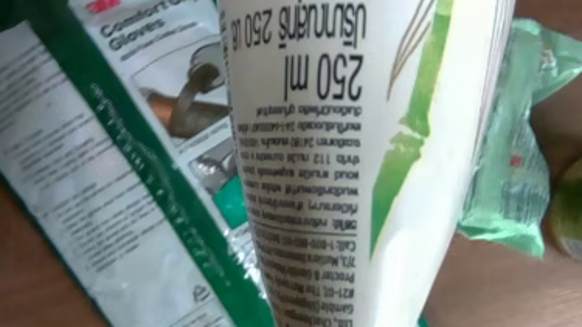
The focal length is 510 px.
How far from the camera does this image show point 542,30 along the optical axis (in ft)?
0.820

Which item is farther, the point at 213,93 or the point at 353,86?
the point at 213,93

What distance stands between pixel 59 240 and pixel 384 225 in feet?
0.731

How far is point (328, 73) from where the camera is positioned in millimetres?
61

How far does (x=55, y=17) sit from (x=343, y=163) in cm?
22.9

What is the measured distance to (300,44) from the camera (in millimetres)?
62

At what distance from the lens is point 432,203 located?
67 millimetres

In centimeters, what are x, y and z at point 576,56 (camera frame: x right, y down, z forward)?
(14.3, -5.4, 24.3)

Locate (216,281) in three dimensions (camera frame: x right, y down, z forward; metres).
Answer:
(-0.036, 0.059, 0.251)

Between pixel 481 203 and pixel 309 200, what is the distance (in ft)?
0.657

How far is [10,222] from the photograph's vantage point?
0.260 metres

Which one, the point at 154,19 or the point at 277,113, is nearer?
the point at 277,113

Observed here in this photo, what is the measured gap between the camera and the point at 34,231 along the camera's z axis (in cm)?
26.0

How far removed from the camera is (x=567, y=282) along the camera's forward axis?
0.277 meters

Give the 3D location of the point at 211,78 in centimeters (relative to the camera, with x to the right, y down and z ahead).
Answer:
(-3.8, -4.1, 25.2)

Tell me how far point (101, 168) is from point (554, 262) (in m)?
0.250

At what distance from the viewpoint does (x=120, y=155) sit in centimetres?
24.8

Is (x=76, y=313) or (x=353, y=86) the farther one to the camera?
(x=76, y=313)

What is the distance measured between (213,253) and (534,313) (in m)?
0.186

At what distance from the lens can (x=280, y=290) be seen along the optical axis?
67 mm
